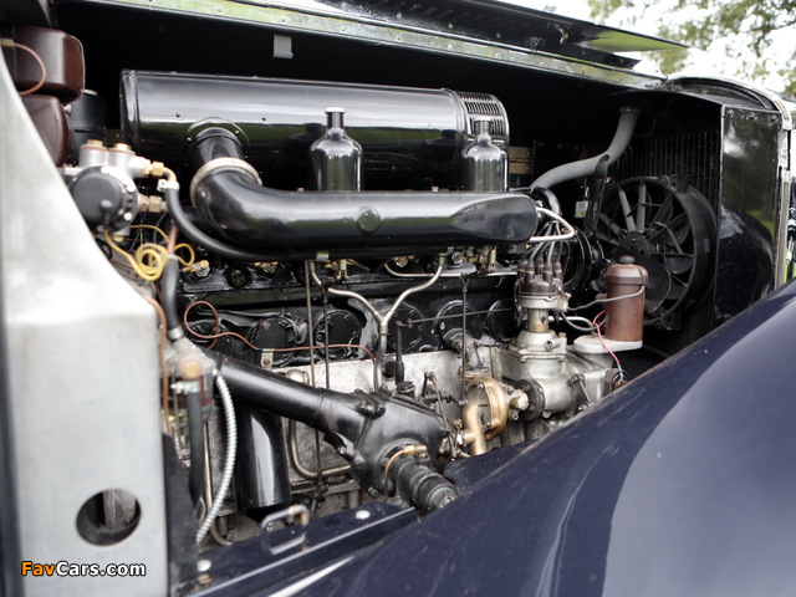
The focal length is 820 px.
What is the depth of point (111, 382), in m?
0.827
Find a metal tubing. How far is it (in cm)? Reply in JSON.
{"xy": [593, 162], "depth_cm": 164.3}
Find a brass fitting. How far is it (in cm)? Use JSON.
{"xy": [473, 412], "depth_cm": 133.3}
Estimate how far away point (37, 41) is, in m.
0.991
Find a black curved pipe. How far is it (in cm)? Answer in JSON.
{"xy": [346, 212], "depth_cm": 106.9}
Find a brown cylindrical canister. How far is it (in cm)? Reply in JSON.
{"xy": [626, 307], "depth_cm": 149.9}
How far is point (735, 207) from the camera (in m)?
1.450
